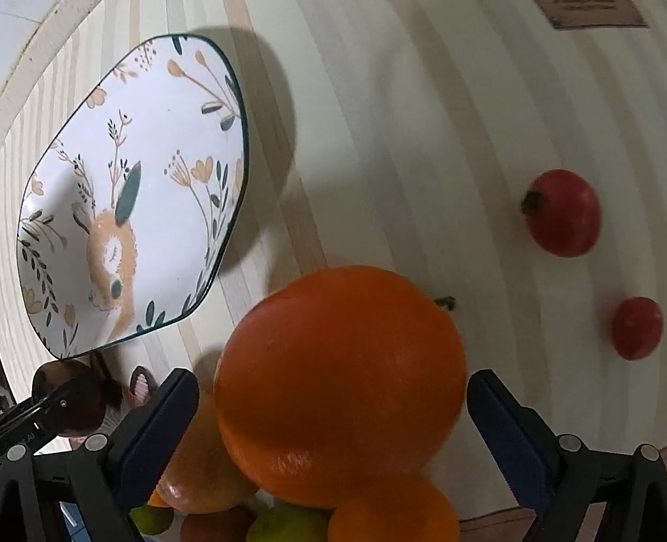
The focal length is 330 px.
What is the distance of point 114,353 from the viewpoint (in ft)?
0.656

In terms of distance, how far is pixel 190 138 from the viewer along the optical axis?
0.485 feet

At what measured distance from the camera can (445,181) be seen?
12.4 centimetres

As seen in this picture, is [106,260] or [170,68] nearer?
[170,68]

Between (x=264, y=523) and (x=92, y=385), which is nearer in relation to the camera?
(x=264, y=523)

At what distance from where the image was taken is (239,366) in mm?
89

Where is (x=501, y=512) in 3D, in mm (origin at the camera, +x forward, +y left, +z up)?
(128, -92, -131)

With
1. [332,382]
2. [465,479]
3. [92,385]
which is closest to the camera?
[332,382]

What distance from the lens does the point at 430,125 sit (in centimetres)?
12.3

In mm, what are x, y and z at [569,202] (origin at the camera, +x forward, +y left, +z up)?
(90, -80, 23)

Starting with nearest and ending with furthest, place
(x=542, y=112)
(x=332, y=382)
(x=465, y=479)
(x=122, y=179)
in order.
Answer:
(x=332, y=382), (x=542, y=112), (x=465, y=479), (x=122, y=179)

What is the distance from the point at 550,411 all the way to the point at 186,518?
8.81 inches

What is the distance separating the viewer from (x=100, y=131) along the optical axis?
0.167m

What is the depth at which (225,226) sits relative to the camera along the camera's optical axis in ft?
0.411

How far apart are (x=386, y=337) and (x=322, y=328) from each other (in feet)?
0.053

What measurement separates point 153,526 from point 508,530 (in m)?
0.250

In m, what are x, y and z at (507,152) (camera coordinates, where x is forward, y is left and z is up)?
(0.114, -0.070, 0.048)

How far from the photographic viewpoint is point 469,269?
4.91 inches

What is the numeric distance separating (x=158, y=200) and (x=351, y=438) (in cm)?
15.2

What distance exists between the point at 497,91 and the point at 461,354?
0.106 m

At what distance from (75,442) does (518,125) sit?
47.9cm

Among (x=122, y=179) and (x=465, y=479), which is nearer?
(x=465, y=479)

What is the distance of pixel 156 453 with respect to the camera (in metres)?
0.074
